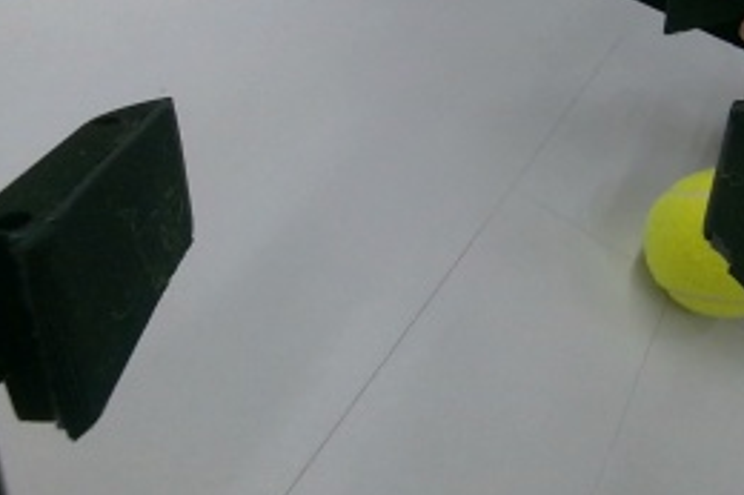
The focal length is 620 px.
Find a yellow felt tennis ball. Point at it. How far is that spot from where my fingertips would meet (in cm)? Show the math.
Where the fingertips would meet: pixel (436, 159), depth ≈ 10.8 cm
Yellow felt tennis ball: pixel (688, 267), depth ≈ 26.3 cm
Ahead = object depth − fingertip depth = 26.3 − 10.8 = 15.5 cm
Right of the fingertips ≈ 11.4 cm
Down from the fingertips ≈ 3.9 cm
Straight-line distance = √(ahead² + right² + down²) = √(15.5² + 11.4² + 3.9²) = 19.6 cm
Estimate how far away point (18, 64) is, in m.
0.314
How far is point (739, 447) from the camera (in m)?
0.253
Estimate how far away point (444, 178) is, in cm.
32.2
